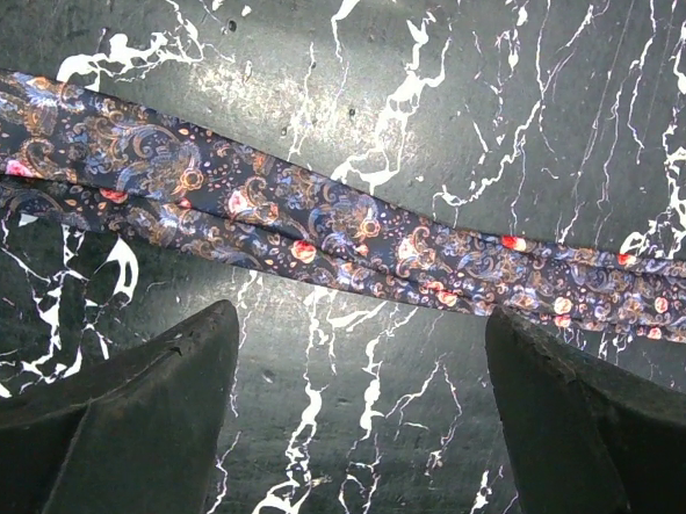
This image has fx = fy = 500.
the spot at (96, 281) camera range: 8.5 in
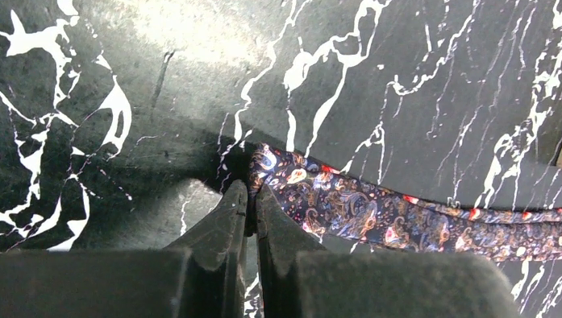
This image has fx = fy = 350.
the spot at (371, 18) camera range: 7.5 in
